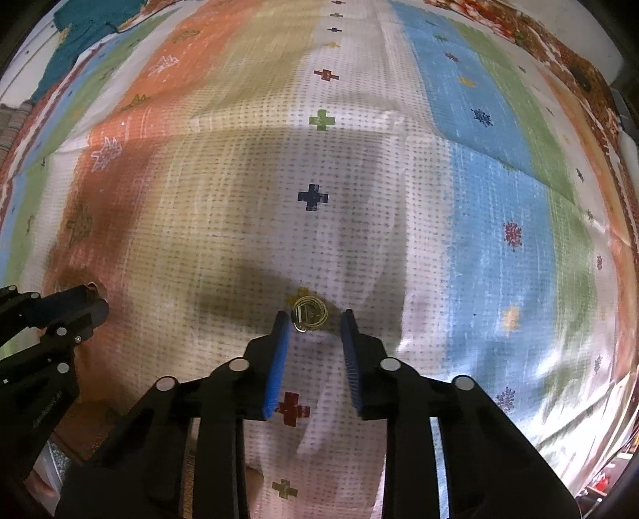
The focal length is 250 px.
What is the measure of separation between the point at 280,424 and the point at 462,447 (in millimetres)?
95

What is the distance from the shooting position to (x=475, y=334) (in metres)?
0.120

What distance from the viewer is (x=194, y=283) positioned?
124 millimetres

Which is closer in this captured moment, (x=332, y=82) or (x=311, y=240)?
(x=311, y=240)

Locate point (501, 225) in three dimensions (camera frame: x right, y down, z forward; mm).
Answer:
(127, -25, 135)

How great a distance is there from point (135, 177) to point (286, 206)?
122 millimetres

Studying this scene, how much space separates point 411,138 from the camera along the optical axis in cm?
14.1

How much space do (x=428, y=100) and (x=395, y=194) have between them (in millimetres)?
106

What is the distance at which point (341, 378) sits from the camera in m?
0.114

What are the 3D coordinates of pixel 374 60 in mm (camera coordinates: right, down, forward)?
(52, -184, 165)

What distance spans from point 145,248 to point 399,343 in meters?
0.159

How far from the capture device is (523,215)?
13.8cm

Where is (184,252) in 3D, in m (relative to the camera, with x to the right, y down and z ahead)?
(-0.077, -0.005, 0.127)

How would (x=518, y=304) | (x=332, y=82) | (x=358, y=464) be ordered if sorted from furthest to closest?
(x=332, y=82), (x=518, y=304), (x=358, y=464)

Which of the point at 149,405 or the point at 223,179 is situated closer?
the point at 149,405

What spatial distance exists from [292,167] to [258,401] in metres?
0.122

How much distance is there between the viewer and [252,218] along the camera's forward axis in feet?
0.429

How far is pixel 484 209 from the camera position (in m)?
0.135

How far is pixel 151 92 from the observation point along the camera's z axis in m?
0.157

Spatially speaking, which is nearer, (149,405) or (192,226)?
(149,405)

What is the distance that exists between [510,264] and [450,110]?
132 mm

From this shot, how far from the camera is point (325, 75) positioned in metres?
0.156

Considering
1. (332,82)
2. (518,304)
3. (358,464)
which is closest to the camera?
(358,464)
